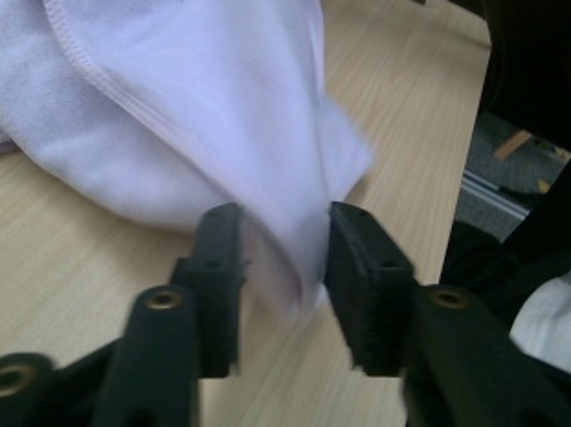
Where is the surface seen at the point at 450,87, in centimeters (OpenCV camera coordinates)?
(13.2, -10.2, 33.3)

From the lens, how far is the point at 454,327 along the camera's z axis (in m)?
0.065

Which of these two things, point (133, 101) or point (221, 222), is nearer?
point (221, 222)

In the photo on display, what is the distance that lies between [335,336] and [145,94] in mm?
132

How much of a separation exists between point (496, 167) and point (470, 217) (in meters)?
0.285

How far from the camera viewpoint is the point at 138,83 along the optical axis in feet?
0.383

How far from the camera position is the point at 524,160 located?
59.88 inches

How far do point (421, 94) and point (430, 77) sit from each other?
0.093ft

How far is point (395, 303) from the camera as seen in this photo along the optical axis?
0.251ft

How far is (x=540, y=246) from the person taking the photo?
18.47 inches

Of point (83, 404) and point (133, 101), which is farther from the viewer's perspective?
point (133, 101)

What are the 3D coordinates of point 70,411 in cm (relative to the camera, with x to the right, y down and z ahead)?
(-3.3, 3.0, 5.8)

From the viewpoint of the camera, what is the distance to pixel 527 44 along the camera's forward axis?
1.286ft

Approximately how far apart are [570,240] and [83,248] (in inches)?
19.02

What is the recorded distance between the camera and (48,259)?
0.161 metres

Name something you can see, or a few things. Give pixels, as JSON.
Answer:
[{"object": "cloth", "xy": [208, 92]}]

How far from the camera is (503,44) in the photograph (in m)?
0.397

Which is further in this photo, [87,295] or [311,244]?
[87,295]
